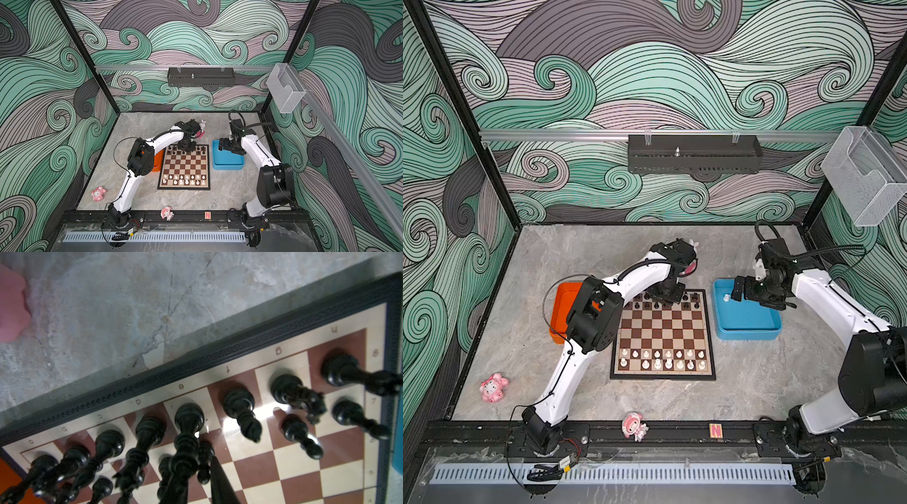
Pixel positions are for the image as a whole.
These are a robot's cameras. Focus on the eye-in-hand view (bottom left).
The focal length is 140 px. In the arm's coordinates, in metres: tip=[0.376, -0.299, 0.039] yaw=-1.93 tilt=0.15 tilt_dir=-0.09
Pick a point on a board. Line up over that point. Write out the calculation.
Board: at (289, 461)
Where the gripper would land: (197, 463)
Gap right in the image ≈ 0.070 m
Gap up in the image ≈ -0.011 m
Image right, in the arm's axes = (cos(yaw), sin(yaw)) = (cos(-1.93), sin(-1.93)) = (-0.352, -0.936)
Image up, in the arm's axes = (-sin(yaw), cos(yaw)) = (0.936, -0.352)
Move = gap right × image right + gap up × image up = 0.070 × (-0.352, -0.936) + (-0.011) × (0.936, -0.352) = (-0.035, -0.062) m
Goal = tip + move = (0.376, -0.299) + (-0.035, -0.062) = (0.341, -0.361) m
Distance to move = √((-0.035)² + (-0.062)²) = 0.071 m
Lined up to begin with (within 0.02 m)? 0.071 ≥ 0.02, so no
